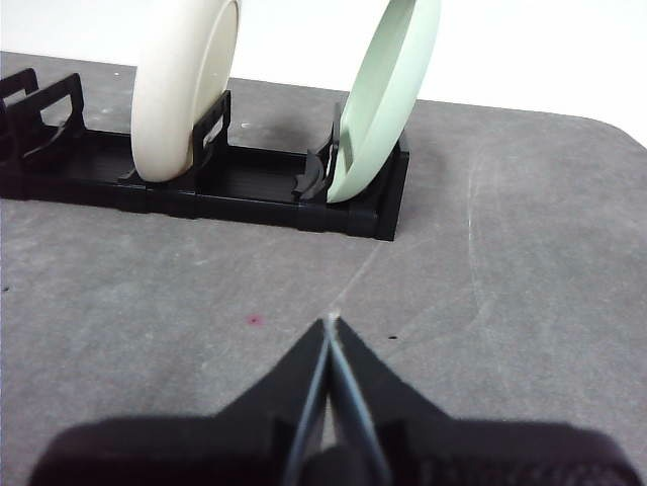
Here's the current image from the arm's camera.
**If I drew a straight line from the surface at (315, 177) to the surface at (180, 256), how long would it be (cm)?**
Roughly 14.4 cm.

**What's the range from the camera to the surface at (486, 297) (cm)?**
Roughly 33.7 cm.

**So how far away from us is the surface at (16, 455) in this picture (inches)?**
It's roughly 8.2 in from the lens.

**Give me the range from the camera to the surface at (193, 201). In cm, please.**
It's about 37.7 cm away.

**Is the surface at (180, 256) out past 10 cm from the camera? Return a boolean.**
True

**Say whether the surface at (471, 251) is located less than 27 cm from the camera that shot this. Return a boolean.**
False

